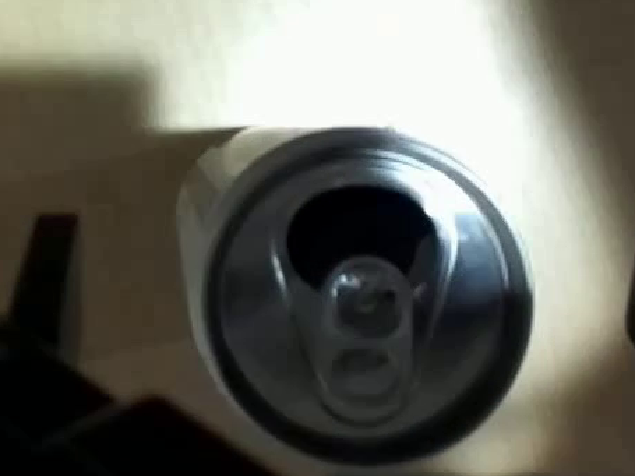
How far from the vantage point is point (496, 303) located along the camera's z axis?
0.569 ft

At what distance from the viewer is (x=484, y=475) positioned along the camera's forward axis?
33.3 cm

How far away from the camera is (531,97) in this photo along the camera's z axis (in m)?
0.32

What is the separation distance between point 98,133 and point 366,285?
154mm

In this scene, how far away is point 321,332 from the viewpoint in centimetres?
16.7

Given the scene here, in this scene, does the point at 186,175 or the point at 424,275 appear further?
the point at 186,175

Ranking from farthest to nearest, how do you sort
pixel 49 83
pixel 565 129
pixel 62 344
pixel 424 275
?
pixel 565 129
pixel 49 83
pixel 424 275
pixel 62 344

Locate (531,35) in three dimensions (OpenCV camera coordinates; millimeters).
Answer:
(64, -62, 321)

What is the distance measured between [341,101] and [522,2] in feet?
0.21

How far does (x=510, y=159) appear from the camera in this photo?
32.3 centimetres

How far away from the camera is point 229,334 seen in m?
0.17

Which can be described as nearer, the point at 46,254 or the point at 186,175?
the point at 46,254

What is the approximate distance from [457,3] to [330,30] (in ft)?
0.13

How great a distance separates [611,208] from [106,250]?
0.507 feet

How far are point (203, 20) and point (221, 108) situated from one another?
27mm

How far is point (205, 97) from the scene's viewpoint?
12.00 inches

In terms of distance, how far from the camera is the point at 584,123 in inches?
12.84

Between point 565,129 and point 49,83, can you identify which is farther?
point 565,129

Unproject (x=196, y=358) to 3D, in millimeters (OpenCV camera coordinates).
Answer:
(-37, 36, 313)

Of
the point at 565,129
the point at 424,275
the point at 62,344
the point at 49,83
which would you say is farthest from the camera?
the point at 565,129

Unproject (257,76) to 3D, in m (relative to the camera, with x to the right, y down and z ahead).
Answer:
(-0.018, -0.049, 0.307)

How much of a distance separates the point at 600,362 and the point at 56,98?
0.18m

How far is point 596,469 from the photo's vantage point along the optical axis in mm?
338
